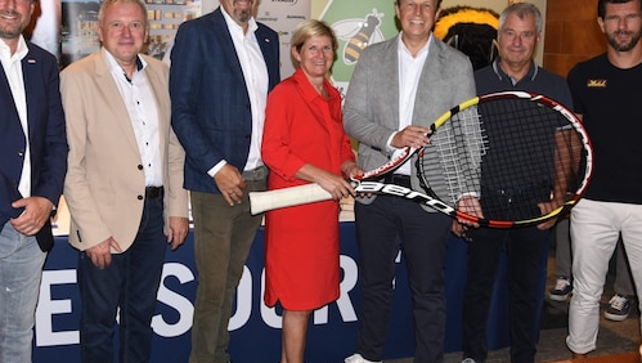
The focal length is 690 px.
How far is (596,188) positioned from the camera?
9.87 ft

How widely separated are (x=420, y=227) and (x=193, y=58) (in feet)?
3.69

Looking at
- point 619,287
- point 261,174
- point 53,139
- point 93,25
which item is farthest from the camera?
point 93,25

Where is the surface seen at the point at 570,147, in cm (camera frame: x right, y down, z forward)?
(106, -15, 293)

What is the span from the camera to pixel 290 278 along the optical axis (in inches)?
107

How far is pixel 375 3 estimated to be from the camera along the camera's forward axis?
16.8ft

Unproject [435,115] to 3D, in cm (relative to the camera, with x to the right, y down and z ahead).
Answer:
(46, -27, 276)

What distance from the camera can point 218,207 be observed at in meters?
2.75

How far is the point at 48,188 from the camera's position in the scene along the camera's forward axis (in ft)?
7.76

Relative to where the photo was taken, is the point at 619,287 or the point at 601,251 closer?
the point at 601,251

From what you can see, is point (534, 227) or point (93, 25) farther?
point (93, 25)

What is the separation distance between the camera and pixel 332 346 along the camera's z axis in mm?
3354

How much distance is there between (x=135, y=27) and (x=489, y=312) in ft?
7.16

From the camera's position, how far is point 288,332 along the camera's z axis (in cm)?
282

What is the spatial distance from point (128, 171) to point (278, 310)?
1.08m

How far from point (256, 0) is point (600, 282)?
1.95 metres

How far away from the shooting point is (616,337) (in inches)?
155

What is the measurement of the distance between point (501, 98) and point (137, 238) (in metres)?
1.45

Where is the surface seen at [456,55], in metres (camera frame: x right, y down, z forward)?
(0.55, -0.51, 2.80)

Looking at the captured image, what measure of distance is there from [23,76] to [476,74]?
185 centimetres

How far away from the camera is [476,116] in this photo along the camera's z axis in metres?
2.78

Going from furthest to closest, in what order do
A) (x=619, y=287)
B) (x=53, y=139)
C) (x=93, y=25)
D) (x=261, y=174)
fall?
(x=93, y=25) > (x=619, y=287) > (x=261, y=174) > (x=53, y=139)

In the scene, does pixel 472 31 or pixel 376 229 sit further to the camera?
pixel 472 31
